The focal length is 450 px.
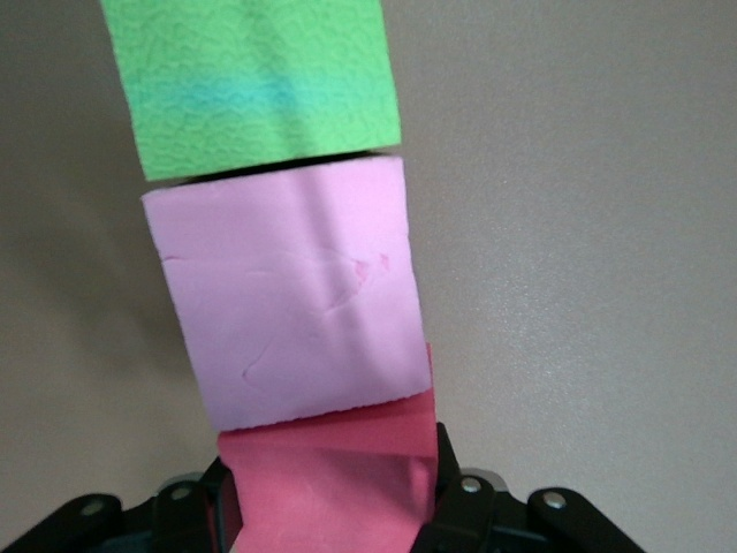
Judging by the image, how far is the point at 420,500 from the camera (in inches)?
4.60

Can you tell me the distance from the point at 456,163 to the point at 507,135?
20 millimetres

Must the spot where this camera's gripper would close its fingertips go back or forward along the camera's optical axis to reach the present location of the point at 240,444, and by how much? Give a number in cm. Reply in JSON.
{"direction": "back", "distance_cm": 4.6}

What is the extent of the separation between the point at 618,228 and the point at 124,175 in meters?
0.19

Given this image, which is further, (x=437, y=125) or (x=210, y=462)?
(x=210, y=462)

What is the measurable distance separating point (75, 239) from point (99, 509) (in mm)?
107

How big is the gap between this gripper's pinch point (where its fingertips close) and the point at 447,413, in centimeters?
5.1

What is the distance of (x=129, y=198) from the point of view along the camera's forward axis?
0.16 metres

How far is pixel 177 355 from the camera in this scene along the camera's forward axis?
18.2 cm

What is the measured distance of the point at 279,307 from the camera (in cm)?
11.0

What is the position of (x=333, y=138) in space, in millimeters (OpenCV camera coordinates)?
(-9, -32, 101)

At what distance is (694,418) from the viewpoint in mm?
193

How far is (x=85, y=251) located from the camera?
0.557 ft

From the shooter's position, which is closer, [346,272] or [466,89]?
[346,272]

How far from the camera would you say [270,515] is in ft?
0.40

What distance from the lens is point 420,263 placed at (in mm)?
172

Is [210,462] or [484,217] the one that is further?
[210,462]

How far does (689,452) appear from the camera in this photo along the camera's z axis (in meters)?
0.20

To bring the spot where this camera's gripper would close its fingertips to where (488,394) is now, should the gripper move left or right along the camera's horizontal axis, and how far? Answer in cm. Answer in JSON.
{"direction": "right", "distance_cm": 6.1}

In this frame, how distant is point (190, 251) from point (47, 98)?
103mm

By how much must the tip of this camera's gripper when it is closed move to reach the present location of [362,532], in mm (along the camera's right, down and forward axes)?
(8, 10, -42)

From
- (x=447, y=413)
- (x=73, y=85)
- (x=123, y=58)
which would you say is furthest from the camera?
(x=447, y=413)

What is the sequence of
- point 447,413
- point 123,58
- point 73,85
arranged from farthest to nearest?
1. point 447,413
2. point 73,85
3. point 123,58

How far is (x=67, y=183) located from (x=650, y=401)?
250mm

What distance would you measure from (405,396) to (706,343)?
14.4cm

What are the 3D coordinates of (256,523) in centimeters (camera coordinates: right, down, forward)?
(-3.2, 6.8, 12.3)

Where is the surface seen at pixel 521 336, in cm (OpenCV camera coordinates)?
(6.1, 2.4, 18.1)
